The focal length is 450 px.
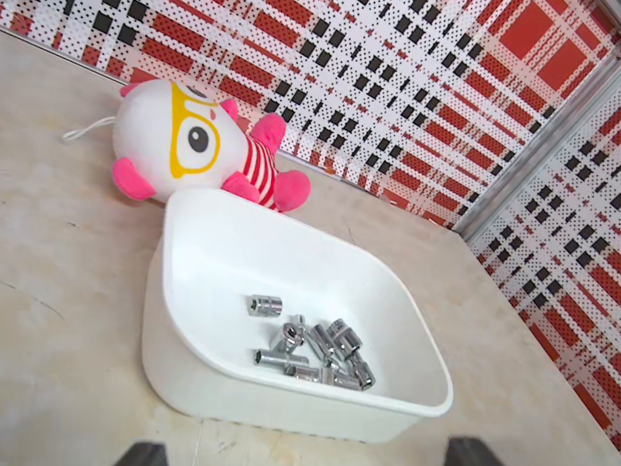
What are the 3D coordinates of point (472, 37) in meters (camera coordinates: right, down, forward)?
(0.261, -0.298, 0.722)

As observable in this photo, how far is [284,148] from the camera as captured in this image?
0.75m

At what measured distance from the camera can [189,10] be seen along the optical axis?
0.58 metres

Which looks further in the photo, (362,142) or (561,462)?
(362,142)

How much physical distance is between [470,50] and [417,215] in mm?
286

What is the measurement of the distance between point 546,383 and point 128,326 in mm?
592

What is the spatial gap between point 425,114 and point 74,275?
2.139ft

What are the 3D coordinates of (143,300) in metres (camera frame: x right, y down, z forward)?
(-0.122, 0.045, 0.333)

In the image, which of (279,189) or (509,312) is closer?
(279,189)

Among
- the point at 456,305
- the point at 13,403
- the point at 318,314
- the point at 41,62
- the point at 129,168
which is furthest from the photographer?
the point at 456,305

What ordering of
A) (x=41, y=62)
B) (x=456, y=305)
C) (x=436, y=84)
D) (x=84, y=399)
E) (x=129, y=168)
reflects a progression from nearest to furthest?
(x=84, y=399), (x=129, y=168), (x=41, y=62), (x=456, y=305), (x=436, y=84)

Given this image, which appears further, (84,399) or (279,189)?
(279,189)

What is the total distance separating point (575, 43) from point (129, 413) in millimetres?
876

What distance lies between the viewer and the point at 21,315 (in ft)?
0.89

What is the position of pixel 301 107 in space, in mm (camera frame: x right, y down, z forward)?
(-14, -192, 725)

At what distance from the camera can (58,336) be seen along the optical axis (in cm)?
27.6

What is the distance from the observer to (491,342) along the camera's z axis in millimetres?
649

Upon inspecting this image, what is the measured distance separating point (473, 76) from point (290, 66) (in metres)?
0.33

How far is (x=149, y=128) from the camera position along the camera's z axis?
0.38 m

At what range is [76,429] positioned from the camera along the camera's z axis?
246 millimetres

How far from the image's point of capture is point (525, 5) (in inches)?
27.96

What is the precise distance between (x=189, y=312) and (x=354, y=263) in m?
0.17

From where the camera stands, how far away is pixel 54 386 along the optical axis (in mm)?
255
